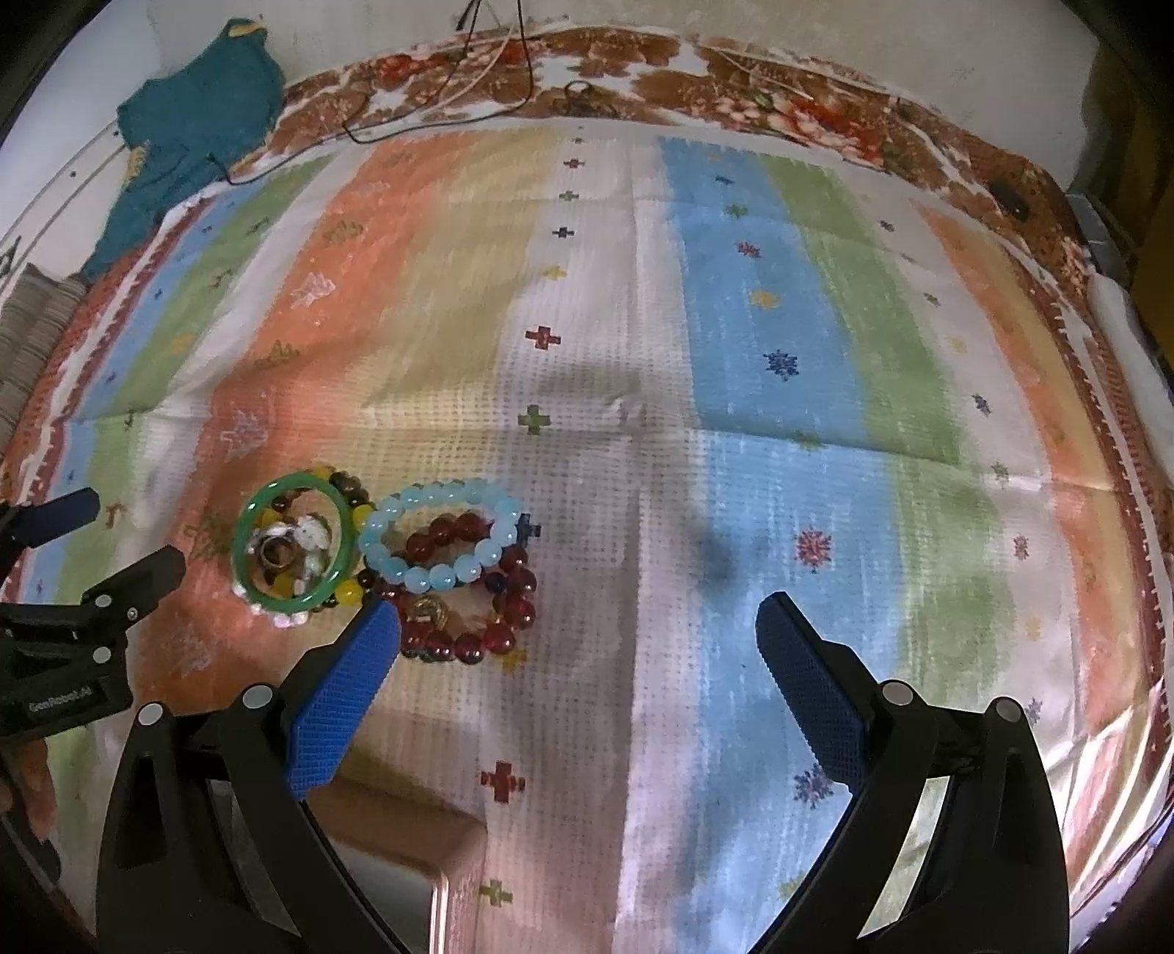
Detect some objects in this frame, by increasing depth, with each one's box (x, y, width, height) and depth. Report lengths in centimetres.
- dark red bead bracelet: [371, 511, 167, 155], 19.0 cm
- green jade bangle: [231, 472, 125, 144], 19.2 cm
- brown ring: [258, 536, 41, 37], 19.5 cm
- light blue bead bracelet: [358, 478, 164, 117], 19.8 cm
- striped tablecloth: [6, 122, 1164, 832], 24.1 cm

